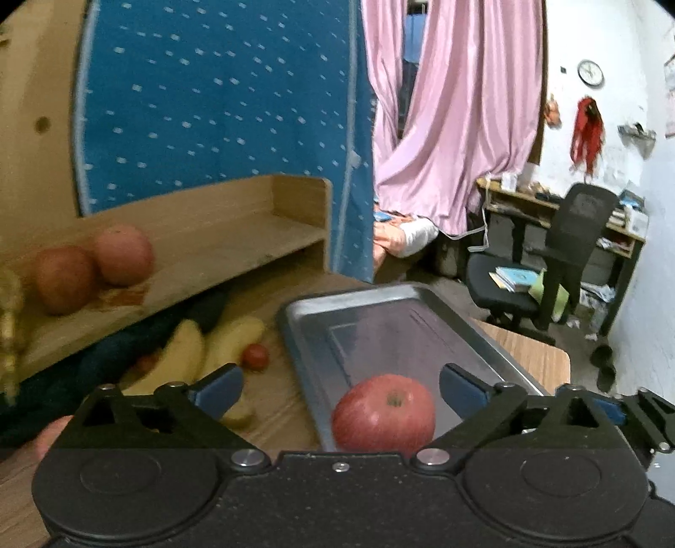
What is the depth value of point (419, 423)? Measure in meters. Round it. 0.17 meters.
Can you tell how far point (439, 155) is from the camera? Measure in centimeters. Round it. 201 centimeters, roughly.
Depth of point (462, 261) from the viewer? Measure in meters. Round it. Close to 2.05 meters.
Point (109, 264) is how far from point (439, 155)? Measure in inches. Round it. Roughly 87 inches.
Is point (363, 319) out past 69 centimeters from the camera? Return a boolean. false
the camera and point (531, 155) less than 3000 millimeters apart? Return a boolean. true
